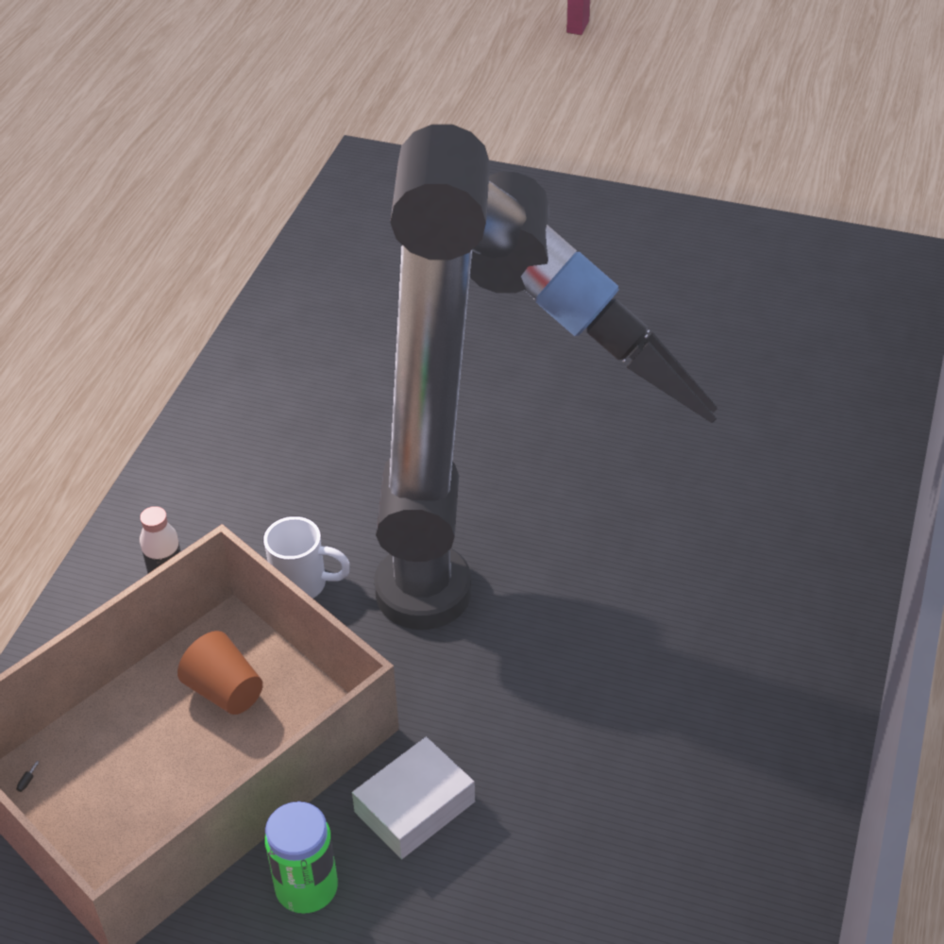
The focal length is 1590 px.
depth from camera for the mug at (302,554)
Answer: Roughly 6.3 feet.
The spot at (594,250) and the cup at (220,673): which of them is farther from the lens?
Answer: The spot at (594,250).
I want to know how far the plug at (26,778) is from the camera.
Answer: Roughly 5.8 feet.
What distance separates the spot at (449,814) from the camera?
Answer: Roughly 5.7 feet.
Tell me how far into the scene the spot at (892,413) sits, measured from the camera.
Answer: Roughly 7.1 feet.
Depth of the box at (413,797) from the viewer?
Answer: Roughly 5.6 feet.
